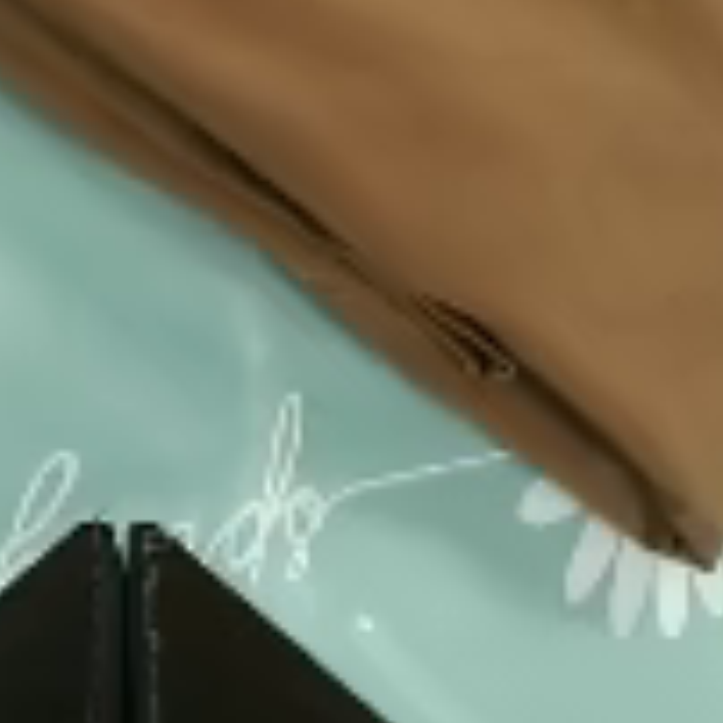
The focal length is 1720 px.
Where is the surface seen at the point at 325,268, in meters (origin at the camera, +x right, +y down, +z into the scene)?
(-0.009, -0.022, 0.415)

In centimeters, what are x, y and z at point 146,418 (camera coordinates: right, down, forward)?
(-4.9, 1.3, 39.0)

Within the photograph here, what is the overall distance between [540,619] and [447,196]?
12.0cm

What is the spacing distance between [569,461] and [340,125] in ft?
0.386

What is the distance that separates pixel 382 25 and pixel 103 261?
9.2 cm

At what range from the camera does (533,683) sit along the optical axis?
466 millimetres

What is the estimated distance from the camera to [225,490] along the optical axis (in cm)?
40.4

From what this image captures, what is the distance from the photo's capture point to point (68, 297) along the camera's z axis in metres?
0.377

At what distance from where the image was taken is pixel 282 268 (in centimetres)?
41.3

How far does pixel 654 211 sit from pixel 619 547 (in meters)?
0.093

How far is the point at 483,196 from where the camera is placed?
1.417ft

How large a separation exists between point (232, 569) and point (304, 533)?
2.2cm

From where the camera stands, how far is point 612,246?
0.460m

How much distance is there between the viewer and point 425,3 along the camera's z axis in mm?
427

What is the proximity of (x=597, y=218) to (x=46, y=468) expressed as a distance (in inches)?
6.60

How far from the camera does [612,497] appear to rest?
18.60 inches

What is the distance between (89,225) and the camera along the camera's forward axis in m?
0.380

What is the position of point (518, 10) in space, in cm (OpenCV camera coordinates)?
(4.1, -9.1, 45.2)
